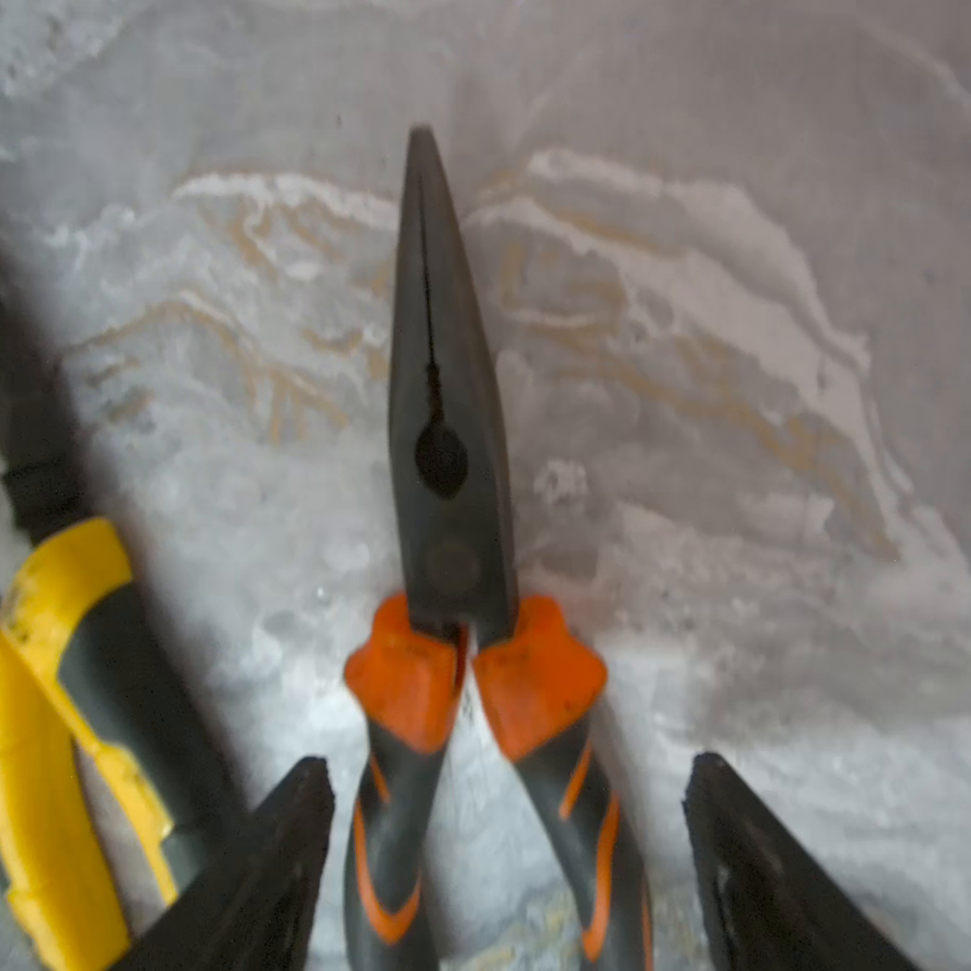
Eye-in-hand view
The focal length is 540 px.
Question: how far forward along the gripper's pointing direction is the long-nosed orange pliers at x=449, y=420 relative to the finger tips
Measure in m. A rough figure will do.
Answer: around 0.01m

Question: What left/right and up/down correction puts the long-nosed orange pliers at x=449, y=420 dead ahead of the jaws? Measure in m. A rough figure will do.
Answer: left: 0.01m; up: 0.06m

